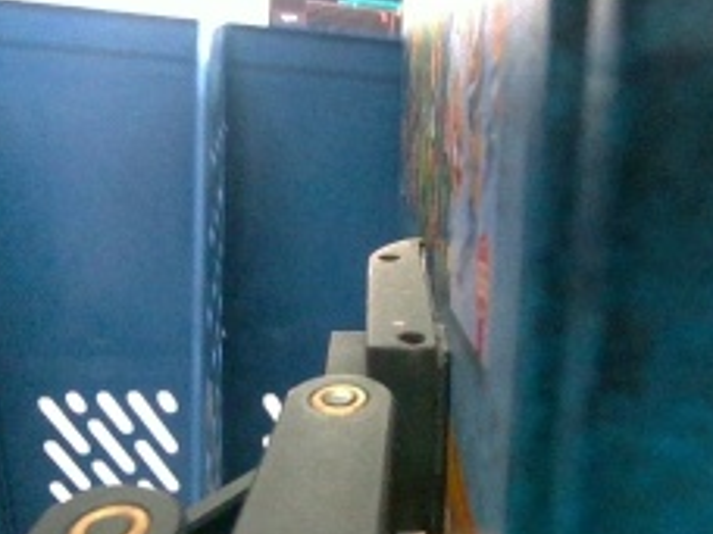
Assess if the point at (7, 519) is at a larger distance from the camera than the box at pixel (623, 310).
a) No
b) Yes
b

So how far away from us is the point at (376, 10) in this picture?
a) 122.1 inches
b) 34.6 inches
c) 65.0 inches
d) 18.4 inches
c

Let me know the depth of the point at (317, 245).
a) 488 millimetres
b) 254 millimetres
b

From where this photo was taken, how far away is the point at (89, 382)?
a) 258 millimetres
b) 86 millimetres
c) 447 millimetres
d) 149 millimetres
a

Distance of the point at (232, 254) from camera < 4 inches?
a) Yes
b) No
b

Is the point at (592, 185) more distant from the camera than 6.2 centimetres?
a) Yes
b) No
b

